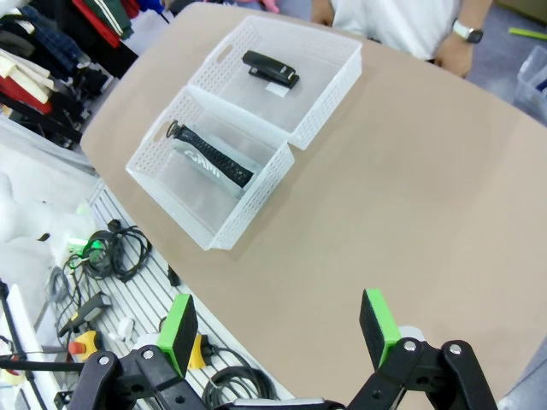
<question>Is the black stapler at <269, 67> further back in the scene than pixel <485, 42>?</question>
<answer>Nope.</answer>
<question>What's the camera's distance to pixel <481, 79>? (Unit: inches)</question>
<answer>Approximately 51.1 in.</answer>
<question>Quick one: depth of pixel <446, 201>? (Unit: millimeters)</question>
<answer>414 mm.</answer>
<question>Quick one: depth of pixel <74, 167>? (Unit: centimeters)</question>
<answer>I'd estimate 194.4 cm.</answer>
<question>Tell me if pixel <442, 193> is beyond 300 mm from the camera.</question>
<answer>Yep.</answer>
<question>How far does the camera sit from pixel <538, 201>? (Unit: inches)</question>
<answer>I'd estimate 13.9 in.</answer>
